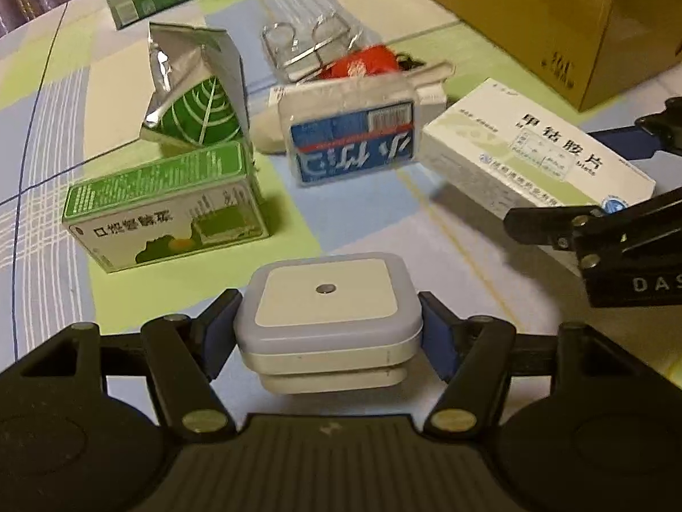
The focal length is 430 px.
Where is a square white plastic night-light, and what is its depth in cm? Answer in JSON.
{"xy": [327, 324], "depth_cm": 11.8}
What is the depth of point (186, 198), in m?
0.22
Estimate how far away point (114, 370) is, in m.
0.08
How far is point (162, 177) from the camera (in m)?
0.22
